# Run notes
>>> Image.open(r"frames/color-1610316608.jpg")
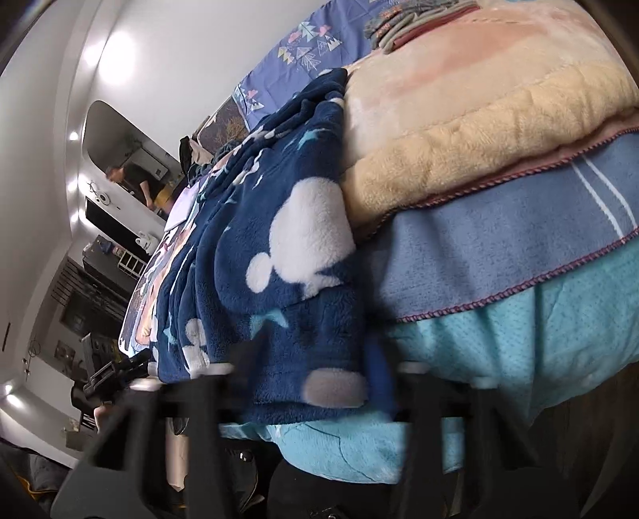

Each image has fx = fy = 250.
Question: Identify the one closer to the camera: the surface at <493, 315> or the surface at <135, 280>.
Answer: the surface at <493, 315>

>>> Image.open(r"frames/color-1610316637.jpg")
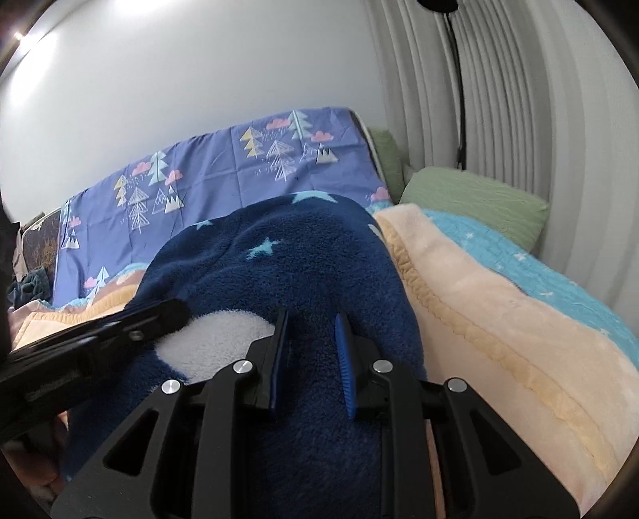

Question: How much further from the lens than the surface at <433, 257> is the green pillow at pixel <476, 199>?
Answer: around 19.7 cm

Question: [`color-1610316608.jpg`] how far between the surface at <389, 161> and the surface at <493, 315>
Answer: around 9.8 cm

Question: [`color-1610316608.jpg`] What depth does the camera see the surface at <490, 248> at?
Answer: around 9.4 cm

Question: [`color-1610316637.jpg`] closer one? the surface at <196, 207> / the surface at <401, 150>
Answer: the surface at <196, 207>

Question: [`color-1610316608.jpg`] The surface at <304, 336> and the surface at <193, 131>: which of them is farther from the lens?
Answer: the surface at <193, 131>

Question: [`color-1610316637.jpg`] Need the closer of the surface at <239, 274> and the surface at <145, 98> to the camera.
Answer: the surface at <239, 274>

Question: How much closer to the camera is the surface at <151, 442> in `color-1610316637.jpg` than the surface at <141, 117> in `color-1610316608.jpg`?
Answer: 146.6 cm

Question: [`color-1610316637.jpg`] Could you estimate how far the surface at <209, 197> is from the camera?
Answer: around 81.6 cm

